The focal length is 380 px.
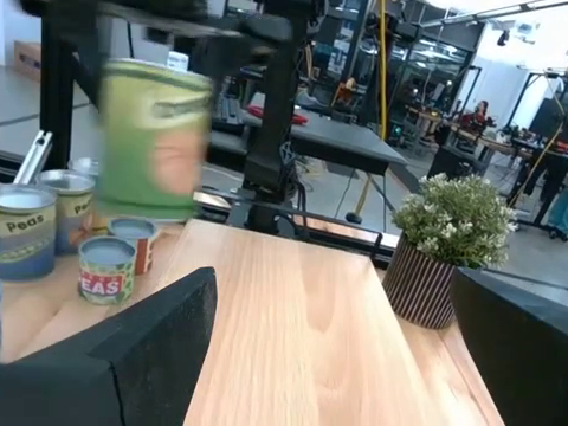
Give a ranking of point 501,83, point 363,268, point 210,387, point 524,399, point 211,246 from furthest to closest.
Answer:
point 501,83, point 363,268, point 211,246, point 210,387, point 524,399

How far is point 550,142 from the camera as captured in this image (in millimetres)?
3921

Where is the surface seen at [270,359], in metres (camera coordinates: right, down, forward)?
(-0.008, 0.093, 0.244)

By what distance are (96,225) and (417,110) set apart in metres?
5.101

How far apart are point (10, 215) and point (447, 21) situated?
5385mm

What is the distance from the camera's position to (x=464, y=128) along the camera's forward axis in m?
4.929

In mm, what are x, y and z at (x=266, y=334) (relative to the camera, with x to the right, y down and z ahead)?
(-12, 84, 265)

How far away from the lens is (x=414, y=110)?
5045 mm

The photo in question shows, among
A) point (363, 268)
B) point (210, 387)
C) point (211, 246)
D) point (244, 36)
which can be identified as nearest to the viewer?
point (210, 387)

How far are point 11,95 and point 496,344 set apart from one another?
16.222ft

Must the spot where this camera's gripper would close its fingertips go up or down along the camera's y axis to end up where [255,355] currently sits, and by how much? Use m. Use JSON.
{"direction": "down", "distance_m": 0.072}

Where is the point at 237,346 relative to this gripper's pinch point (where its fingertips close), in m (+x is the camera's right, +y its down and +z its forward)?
(-0.046, 0.067, 0.139)

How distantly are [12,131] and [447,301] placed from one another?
11.564ft

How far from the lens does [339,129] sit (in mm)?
1226

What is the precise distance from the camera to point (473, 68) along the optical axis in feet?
15.456

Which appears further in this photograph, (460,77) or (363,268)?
(460,77)

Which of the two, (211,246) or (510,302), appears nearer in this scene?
(510,302)

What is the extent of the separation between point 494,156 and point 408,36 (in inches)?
169.56

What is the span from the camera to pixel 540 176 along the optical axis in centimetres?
420.0

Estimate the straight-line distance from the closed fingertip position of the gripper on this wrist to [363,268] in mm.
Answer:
294

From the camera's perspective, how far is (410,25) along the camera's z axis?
4.044 feet

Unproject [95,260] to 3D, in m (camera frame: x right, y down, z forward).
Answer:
(-0.215, 0.055, 0.447)

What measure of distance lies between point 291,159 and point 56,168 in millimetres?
394

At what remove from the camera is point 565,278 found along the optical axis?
3396 millimetres

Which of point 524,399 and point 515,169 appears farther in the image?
point 515,169

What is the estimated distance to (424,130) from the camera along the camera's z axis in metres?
5.086

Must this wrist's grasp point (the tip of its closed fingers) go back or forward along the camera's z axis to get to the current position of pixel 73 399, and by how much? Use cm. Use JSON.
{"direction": "back", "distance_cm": 5.7}
